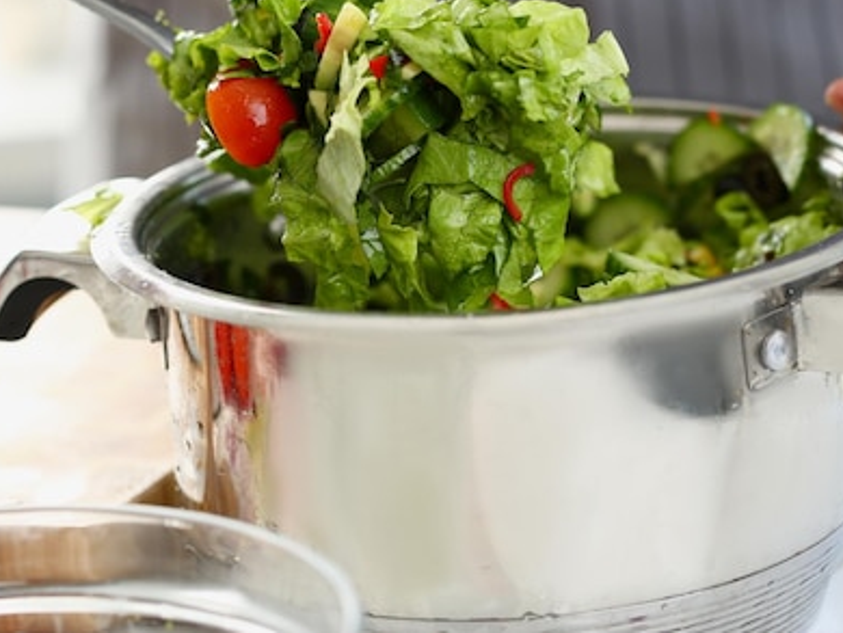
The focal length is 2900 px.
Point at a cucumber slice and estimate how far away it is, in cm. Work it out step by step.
Pixel: (705, 150)
Edges: (666, 167), (744, 132)
Size in the image = √((744 − 666)² + (167 − 132)²) = 85 px
Actual size ≈ 2.9 cm
Distance from the camera = focal length × actual size / size in the image = 2900 × 2.9 / 85 = 98.9 cm
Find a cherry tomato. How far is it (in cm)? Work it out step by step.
Pixel: (249, 115)
Edges: (232, 76), (266, 160)
Size in the image = √((266 − 232)² + (160 − 76)²) = 91 px
Actual size ≈ 2.6 cm
Distance from the camera = focal length × actual size / size in the image = 2900 × 2.6 / 91 = 82.9 cm
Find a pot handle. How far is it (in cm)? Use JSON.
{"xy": [65, 273], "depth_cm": 85.8}
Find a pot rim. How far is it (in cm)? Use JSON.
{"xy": [597, 314], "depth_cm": 74.2}
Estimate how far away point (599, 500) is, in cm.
76.1
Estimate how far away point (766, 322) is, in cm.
76.9
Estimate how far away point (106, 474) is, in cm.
90.4
